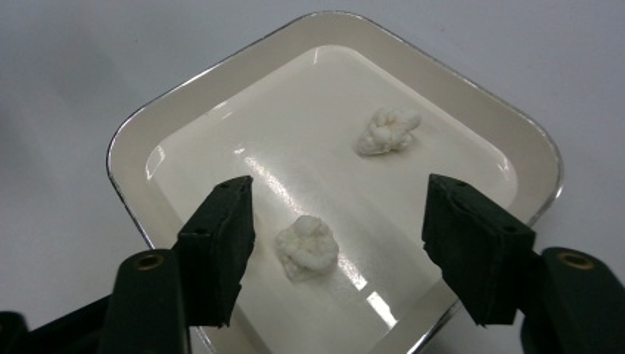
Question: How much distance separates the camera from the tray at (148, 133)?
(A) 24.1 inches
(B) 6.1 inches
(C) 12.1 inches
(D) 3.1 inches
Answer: B

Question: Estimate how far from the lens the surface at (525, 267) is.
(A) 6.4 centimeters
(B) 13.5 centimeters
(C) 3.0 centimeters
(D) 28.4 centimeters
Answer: A

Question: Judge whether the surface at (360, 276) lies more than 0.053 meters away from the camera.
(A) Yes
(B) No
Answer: A

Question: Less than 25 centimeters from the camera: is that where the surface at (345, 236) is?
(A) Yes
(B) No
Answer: A

